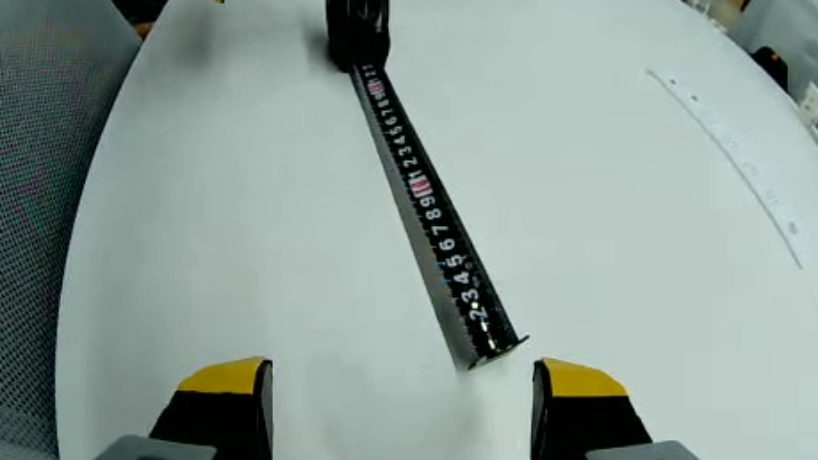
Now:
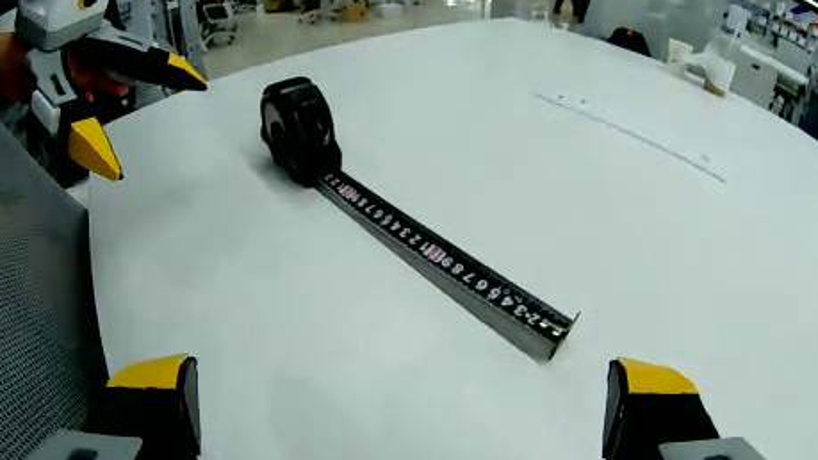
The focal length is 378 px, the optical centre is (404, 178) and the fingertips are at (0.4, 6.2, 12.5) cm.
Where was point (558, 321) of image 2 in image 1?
[503, 332]
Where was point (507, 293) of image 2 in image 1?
[467, 267]
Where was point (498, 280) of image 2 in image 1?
[466, 248]
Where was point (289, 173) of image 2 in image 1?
[329, 51]
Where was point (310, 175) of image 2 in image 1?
[349, 59]
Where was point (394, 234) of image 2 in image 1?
[393, 148]
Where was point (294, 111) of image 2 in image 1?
out of view
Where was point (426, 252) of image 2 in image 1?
[413, 181]
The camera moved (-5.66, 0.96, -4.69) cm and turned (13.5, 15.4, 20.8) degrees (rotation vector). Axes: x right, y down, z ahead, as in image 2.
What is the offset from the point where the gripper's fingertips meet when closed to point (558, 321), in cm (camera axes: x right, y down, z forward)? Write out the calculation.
In image 1: (503, 332)
Lens distortion: too large to triangulate
Depth ≈ 19.5 cm
Right of the camera ≈ 8.9 cm
Down from the camera ≈ 8.3 cm
From the fingertips = (right, down, depth) - fingertips = (8.9, 8.3, 19.5) - (0.4, 6.2, 12.5) = (8.5, 2.1, 7.0) cm
Would closing now pinch that exact spot? no
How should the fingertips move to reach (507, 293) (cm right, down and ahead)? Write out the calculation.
In image 1: (467, 267)
Lens distortion: small
With the camera's turn undone = (467, 267) rotated by (-13.5, -15.4, -20.8) degrees = (413, 352)
Disparity in x = 413 - 507 = -94 px
Pixels from centre = 413 - 404 = 9 px
Depth = (focal length · move right - pixels from centre · move ahead) / disparity = (378 · (-5.66) - 9 · (-4.69)) / (-94) = (-2139.48 - (-42.21)) / (-94) = -2097.27 / (-94) = 22.3 cm
Right of the camera ≈ 6.4 cm
Down from the camera ≈ 7.2 cm
From the fingertips = (right, down, depth) - fingertips = (6.4, 7.2, 22.3) - (0.4, 6.2, 12.5) = (6.0, 1.0, 9.8) cm
Would closing now pinch that exact spot? no
